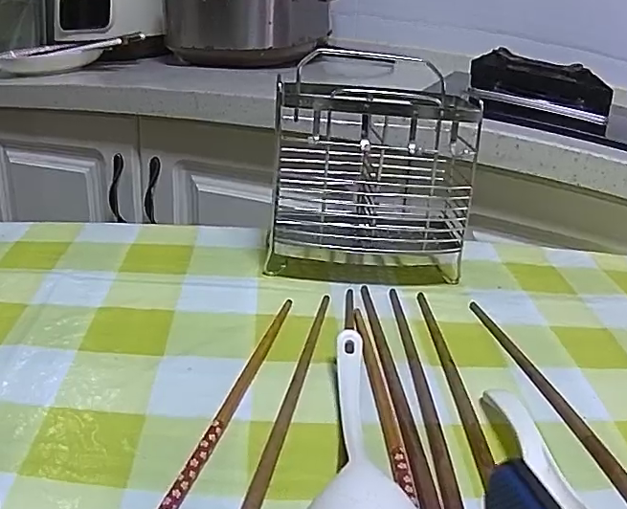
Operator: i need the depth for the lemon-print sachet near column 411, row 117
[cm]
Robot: Not in frame
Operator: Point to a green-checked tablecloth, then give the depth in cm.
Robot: column 70, row 362, 34.2 cm
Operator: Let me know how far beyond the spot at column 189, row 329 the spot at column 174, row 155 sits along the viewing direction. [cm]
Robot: Approx. 40.8 cm
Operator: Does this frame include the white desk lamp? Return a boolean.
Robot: False
